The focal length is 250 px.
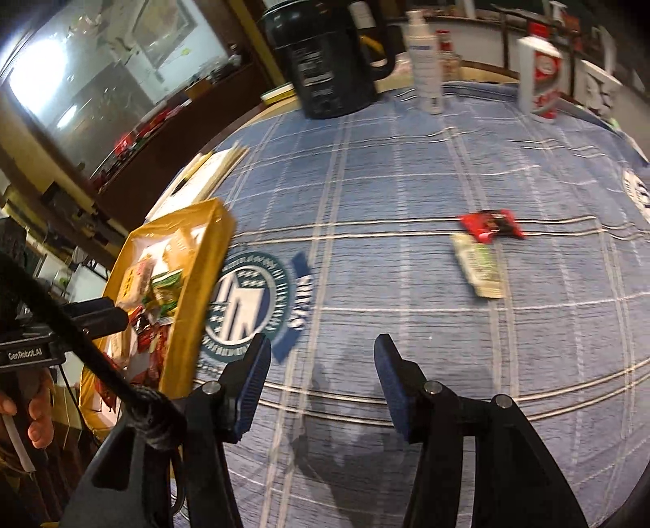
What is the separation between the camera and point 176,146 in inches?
41.84

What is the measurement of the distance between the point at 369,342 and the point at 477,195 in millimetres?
181

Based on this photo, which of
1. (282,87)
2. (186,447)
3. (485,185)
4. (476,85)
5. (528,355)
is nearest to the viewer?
(186,447)

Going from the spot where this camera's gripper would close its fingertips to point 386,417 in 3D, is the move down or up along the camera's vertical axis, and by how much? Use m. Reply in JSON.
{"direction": "down", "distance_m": 0.061}

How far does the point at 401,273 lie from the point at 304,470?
6.81 inches

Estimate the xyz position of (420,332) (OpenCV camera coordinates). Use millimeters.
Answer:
(71, 42, 169)

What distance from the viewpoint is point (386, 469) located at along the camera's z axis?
0.416 feet

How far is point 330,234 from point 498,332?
0.173 metres

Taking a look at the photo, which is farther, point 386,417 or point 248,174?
point 248,174

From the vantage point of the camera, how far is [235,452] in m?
0.160

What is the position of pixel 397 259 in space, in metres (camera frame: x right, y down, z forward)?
(0.064, -0.012, 0.205)

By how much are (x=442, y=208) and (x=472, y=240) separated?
5.3 cm

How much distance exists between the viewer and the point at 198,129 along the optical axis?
3.656 feet

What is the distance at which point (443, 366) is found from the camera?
0.151 metres

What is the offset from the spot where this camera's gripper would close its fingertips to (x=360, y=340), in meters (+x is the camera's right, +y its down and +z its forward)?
(0.027, 0.013, 0.052)

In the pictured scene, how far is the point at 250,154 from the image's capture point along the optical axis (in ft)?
1.303

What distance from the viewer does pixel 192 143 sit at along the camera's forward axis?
112.8 cm

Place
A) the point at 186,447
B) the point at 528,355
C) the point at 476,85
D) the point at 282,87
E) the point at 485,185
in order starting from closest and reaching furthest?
1. the point at 186,447
2. the point at 528,355
3. the point at 485,185
4. the point at 476,85
5. the point at 282,87

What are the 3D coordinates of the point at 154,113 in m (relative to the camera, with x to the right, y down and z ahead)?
(-2.275, -2.175, 2.291)

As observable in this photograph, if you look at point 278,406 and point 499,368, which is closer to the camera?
point 499,368

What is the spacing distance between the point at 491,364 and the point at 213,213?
0.986 feet

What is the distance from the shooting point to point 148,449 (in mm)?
47

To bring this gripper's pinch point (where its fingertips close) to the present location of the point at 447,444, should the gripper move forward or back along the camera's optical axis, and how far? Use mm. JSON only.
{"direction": "back", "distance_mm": 78}

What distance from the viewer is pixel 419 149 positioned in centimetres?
26.8

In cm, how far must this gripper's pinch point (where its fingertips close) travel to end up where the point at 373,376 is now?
6.1

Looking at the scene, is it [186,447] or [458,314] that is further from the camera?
[458,314]

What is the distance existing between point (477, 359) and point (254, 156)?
1.390 ft
